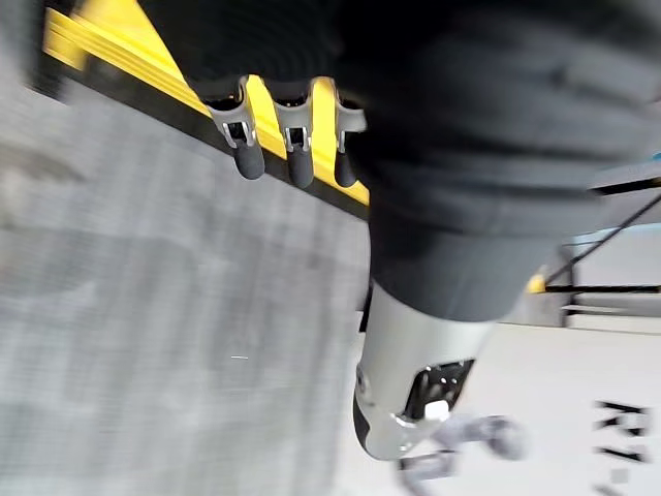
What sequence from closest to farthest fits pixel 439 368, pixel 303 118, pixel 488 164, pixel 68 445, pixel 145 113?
pixel 488 164 < pixel 439 368 < pixel 303 118 < pixel 68 445 < pixel 145 113

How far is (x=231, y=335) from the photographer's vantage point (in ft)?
1.98

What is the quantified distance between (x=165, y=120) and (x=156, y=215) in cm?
17.9

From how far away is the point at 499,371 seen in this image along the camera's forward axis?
576 mm

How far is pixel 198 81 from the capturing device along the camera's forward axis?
0.255 feet

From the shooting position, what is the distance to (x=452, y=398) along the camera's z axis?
0.339 feet

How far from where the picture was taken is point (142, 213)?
51.7 centimetres

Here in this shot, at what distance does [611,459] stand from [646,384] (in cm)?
11.6

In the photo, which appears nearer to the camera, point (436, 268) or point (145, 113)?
point (436, 268)

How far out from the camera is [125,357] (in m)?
0.48

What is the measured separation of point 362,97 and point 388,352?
6.4 cm

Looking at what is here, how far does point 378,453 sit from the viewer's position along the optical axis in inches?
5.29

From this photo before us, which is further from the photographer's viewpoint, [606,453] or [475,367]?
[475,367]

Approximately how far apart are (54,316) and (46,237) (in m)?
0.11

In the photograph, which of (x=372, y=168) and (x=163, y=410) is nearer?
(x=372, y=168)

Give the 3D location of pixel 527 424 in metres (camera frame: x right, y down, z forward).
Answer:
(0.312, 0.277, 0.522)

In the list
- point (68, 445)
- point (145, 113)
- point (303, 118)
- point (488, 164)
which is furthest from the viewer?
point (145, 113)

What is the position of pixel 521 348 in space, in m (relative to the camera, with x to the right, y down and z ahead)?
(0.325, 0.163, 0.562)

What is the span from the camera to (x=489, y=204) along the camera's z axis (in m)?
0.06

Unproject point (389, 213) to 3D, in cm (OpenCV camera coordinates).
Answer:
(1.1, -1.0, 6.8)

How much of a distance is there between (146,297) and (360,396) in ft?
1.68

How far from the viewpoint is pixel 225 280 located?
0.61 metres

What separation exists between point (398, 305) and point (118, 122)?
2.023 ft
